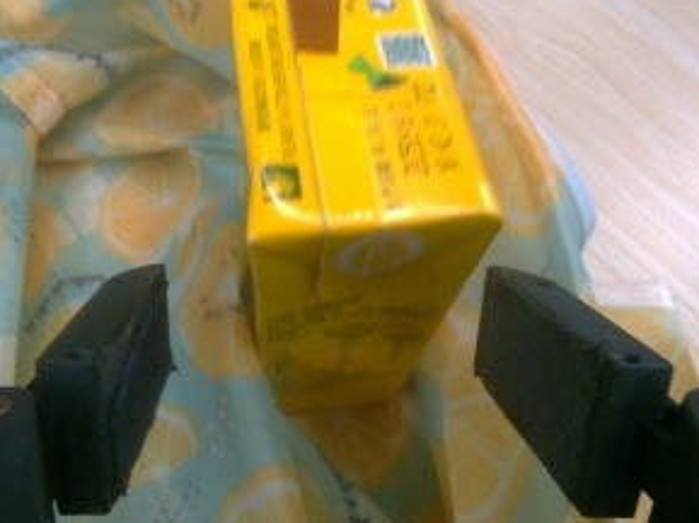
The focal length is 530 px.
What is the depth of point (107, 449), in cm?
6.8
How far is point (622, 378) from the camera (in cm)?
6.6
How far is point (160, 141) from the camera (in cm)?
20.0
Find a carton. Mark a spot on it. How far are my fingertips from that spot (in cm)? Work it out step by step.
Where the fingertips would meet: pixel (316, 294), depth ≈ 11.2 cm
Carton: pixel (373, 211), depth ≈ 8.4 cm
Ahead = object depth - fingertip depth = 8.4 - 11.2 = -2.8 cm
Right of the fingertips ≈ 0.7 cm
Down from the fingertips ≈ -1.5 cm
Total distance = √(ahead² + right² + down²) = √((-2.8)² + 0.7² + (-1.5)²) = 3.3 cm
